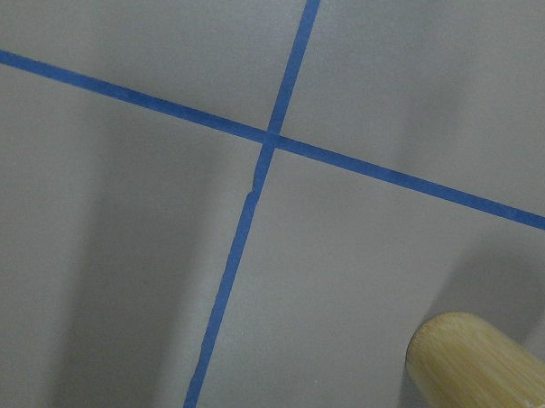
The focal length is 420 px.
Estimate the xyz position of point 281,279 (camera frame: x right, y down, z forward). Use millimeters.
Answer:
(7, 61, 338)

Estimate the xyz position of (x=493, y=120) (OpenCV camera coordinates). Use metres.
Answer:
(0.173, -0.066, 0.324)

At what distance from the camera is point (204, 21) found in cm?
31.7

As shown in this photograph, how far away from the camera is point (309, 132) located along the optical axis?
1.069ft

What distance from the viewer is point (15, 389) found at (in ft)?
1.14

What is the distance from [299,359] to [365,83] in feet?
0.75

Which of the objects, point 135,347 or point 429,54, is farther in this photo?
point 135,347

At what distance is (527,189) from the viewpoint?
1.081 feet

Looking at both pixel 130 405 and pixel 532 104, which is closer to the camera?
pixel 532 104

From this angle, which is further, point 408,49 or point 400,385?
point 400,385

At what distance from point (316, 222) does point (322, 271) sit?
0.132ft

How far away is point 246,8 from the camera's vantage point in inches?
12.46

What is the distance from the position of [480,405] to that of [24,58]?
393 millimetres

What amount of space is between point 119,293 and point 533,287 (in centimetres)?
33.7

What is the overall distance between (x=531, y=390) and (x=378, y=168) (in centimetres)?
17.6

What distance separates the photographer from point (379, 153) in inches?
12.88

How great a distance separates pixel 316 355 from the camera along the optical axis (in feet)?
1.13

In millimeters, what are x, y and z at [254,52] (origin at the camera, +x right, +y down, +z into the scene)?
(-14, -116, 320)

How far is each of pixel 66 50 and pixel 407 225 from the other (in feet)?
0.98

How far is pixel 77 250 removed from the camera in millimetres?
335

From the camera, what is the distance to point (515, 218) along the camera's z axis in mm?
332
